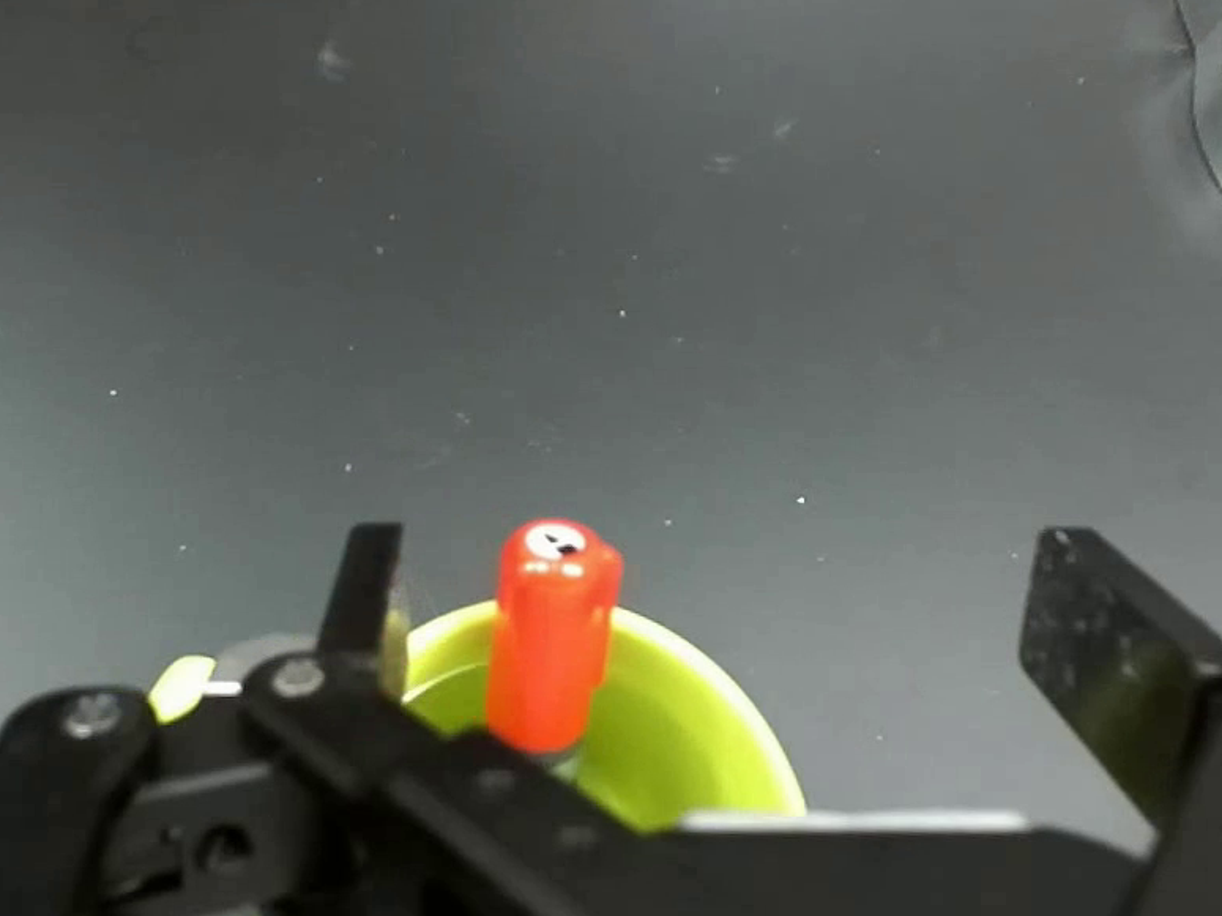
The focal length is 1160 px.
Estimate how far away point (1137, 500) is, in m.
0.34
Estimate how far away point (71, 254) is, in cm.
32.7
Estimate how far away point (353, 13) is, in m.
0.38
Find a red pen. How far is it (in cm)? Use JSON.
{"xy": [549, 648], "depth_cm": 18.5}
